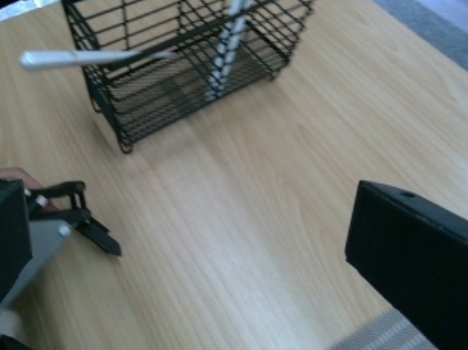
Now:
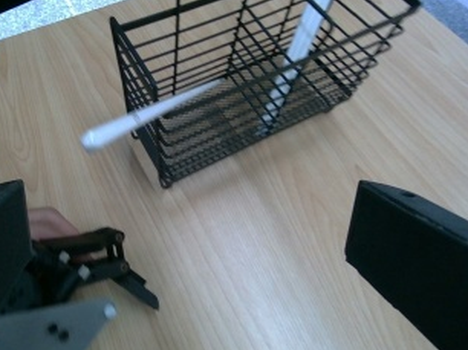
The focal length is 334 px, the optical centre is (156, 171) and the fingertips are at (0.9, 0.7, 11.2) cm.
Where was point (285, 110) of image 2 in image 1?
[231, 77]
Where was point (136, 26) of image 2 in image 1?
out of view
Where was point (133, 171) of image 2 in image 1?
[97, 141]
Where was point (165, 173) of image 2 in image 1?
[122, 133]
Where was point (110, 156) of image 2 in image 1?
[75, 130]
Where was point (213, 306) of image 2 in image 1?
[172, 252]
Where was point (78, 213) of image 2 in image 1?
[46, 179]
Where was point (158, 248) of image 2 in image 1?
[120, 206]
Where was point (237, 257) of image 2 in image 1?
[193, 208]
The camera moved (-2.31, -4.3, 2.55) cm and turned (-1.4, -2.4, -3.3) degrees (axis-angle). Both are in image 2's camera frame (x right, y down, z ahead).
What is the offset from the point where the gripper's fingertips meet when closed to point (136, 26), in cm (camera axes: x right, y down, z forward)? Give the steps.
In image 1: out of view, so can't triangulate
Depth by eye ≈ 22.4 cm
Right of the camera = (x − centre x) × depth / focal length = (136 − 156) × 22.4 / 334 = -1.3 cm
Down from the camera = (y − centre y) × depth / focal length = (26 − 171) × 22.4 / 334 = -9.7 cm
Offset = (right, down, depth) − fingertips = (-1.3, -9.7, 22.4) − (0.9, 0.7, 11.2) = (-2.2, -10.4, 11.2) cm
Between the fingers? no
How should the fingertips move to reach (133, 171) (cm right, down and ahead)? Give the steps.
In image 1: (97, 141)
Lens distortion: small
Without the rotation = (97, 141) rotated by (1.4, 2.4, 3.3) degrees = (113, 130)
Shift in y = 130 − 171 = -41 px
Pixels from centre = 130 − 171 = -41 px
Depth = (focal length × move down − pixels from centre × move ahead) / shift = (334 × (-4.3) − (-41) × 2.55) / (-41) = (-1436.2 − (-104.55)) / (-41) = -1331.65 / (-41) = 32.5 cm
Right of the camera = (x − centre x) × depth / focal length = (133 − 156) × 32.5 / 334 = -2.2 cm
Down from the camera = (y − centre y) × depth / focal length = (171 − 171) × 32.5 / 334 = 0.0 cm
Offset = (right, down, depth) − fingertips = (-2.2, 0.0, 32.5) − (0.9, 0.7, 11.2) = (-3.1, -0.7, 21.3) cm
Between the fingers? no
